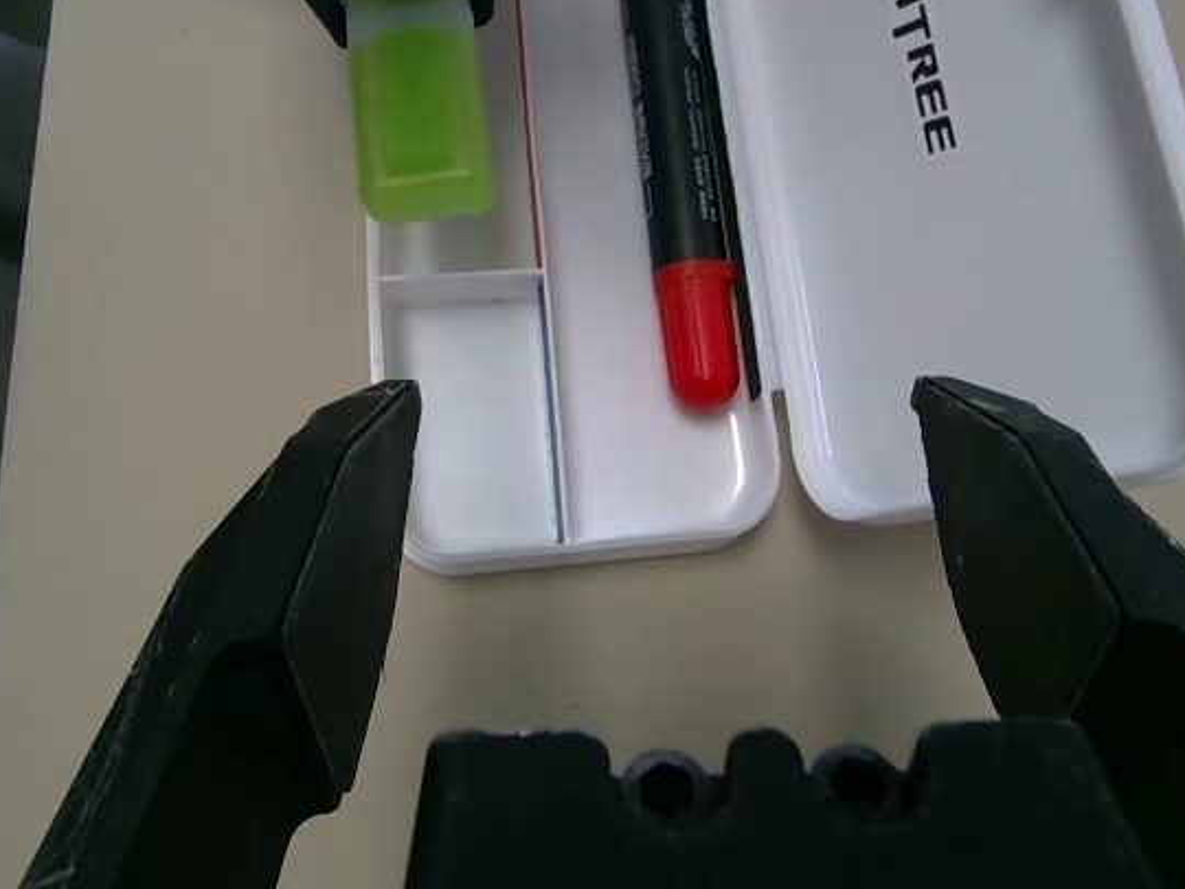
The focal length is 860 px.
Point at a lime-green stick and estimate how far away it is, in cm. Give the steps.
Pixel: (418, 86)
Opposite edges: (350, 30), (472, 22)
Span in pixels = √((472 − 350)² + (30 − 22)²) = 122 px
True span ≈ 2.4 cm
Distance = focal length × true span ÷ span in pixels = 860 × 2.4 ÷ 122 = 16.9 cm
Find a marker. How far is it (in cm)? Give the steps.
Pixel: (694, 275)
Opposite edges: (642, 175), (714, 166)
Span in pixels = √((714 − 642)² + (175 − 166)²) = 73 px
True span ≈ 1.7 cm
Distance = focal length × true span ÷ span in pixels = 860 × 1.7 ÷ 73 = 20.0 cm
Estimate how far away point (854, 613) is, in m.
0.195
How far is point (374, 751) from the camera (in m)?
0.172
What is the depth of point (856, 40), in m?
0.191
